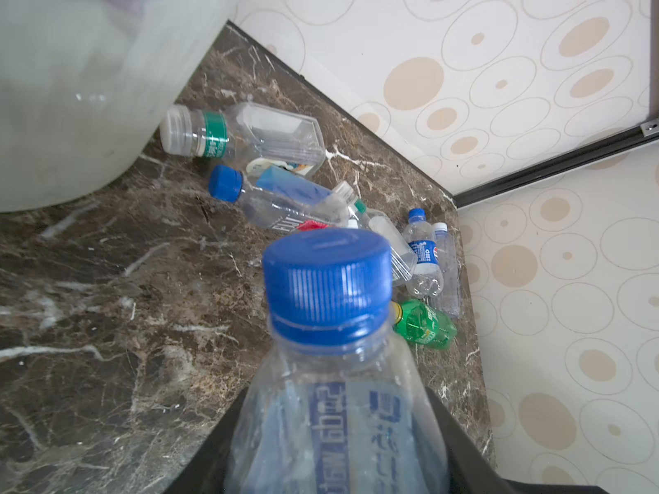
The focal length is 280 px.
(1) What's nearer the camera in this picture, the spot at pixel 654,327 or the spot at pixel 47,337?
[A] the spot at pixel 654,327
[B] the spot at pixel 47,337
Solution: [B] the spot at pixel 47,337
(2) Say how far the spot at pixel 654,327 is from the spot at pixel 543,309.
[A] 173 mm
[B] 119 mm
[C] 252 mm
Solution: [A] 173 mm
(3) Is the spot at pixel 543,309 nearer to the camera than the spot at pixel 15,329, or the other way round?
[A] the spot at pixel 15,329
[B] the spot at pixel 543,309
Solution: [A] the spot at pixel 15,329
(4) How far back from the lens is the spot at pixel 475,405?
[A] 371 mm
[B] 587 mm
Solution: [B] 587 mm
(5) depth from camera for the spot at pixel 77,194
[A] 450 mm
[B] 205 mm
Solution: [B] 205 mm
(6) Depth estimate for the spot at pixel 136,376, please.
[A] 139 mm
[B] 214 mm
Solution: [B] 214 mm
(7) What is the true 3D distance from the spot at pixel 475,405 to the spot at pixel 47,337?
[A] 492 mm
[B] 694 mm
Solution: [B] 694 mm
